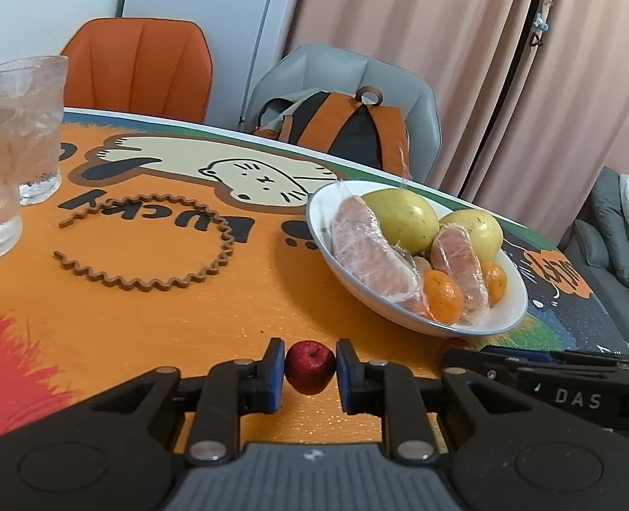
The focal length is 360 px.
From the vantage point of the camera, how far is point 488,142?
1486mm

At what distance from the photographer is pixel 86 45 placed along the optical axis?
70.1 centimetres

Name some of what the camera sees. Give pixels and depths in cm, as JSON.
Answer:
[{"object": "orange chair", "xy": [140, 70], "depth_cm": 82.8}, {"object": "small red apple", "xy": [309, 365], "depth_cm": 12.7}, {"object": "grey sofa", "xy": [601, 250], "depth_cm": 153.0}, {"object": "backpack", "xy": [344, 127], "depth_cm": 73.9}, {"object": "grey chair", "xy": [354, 75], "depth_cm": 83.4}, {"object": "round table", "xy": [135, 322], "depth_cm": 19.1}]

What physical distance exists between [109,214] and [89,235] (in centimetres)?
3.4

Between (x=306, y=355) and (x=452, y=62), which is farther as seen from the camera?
(x=452, y=62)

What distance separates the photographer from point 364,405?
0.100 metres

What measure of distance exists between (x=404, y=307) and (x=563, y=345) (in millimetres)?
220

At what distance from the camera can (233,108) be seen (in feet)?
3.352

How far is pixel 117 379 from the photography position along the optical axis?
158mm

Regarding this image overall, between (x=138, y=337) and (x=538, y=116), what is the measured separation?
1823 millimetres

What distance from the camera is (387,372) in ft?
0.325

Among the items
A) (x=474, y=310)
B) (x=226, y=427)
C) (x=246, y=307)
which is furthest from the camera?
(x=474, y=310)

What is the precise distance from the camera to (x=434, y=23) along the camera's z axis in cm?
121.1

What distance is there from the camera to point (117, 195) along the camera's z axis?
291 mm

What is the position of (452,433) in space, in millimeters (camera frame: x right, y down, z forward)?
(35, 45, 76)

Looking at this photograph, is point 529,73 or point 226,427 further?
point 529,73

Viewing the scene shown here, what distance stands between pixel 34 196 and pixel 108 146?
151 millimetres

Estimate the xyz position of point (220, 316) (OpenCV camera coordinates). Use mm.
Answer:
(-59, 38, 216)
